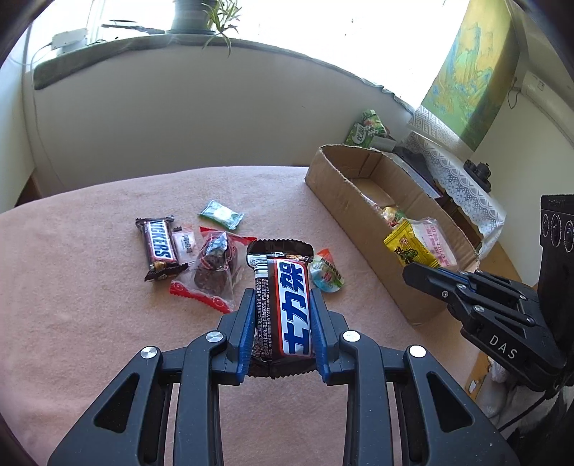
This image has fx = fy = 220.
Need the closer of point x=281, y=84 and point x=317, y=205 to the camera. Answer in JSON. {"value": "point x=317, y=205"}
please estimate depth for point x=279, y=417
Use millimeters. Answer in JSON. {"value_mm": 122}
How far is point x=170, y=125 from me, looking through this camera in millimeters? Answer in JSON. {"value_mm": 512}
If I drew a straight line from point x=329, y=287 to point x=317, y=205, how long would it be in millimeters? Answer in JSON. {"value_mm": 129}
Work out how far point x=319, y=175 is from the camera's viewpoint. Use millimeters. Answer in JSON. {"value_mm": 283}
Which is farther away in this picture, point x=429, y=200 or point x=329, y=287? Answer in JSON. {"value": "point x=429, y=200"}
